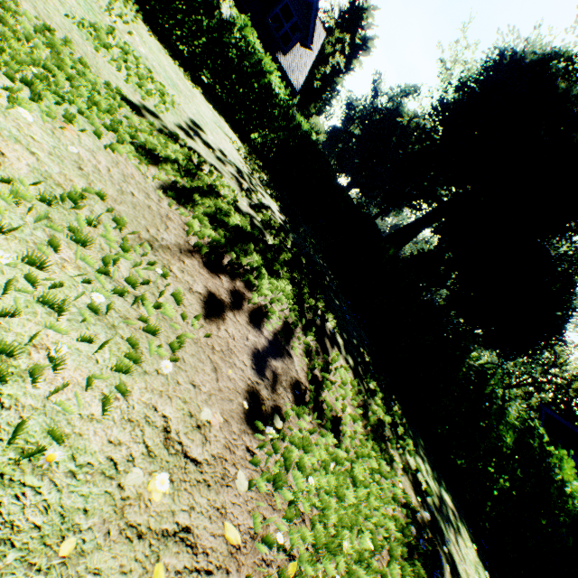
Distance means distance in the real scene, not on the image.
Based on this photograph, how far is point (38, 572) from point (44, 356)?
0.77 meters

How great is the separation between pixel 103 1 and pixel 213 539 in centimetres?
876

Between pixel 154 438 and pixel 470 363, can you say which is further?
pixel 470 363

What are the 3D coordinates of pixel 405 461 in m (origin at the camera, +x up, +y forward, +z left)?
(-2.62, 4.38, -1.77)

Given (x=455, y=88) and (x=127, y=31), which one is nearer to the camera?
(x=127, y=31)

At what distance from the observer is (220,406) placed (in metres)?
1.98

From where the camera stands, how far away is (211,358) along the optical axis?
2.24m

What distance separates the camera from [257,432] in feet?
7.07

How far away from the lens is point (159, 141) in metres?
3.92

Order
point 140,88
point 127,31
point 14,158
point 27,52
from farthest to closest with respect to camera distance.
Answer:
point 127,31
point 140,88
point 27,52
point 14,158

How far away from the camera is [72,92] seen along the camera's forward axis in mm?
2820

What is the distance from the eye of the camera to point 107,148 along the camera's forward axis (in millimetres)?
2760

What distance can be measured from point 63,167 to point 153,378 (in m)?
1.76

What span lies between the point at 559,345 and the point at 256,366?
173 feet

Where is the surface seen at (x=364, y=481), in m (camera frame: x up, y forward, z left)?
(-1.92, 2.88, -0.75)

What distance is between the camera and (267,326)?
3467 millimetres

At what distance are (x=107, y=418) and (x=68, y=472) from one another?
25 centimetres

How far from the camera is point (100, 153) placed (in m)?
2.68

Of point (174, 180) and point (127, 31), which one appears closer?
point (174, 180)

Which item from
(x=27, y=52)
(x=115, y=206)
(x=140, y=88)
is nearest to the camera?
(x=115, y=206)

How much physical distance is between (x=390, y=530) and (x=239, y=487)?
2.16 meters

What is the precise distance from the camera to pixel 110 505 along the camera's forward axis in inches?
46.0

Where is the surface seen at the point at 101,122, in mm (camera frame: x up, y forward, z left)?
(1763, 3059, 1983)
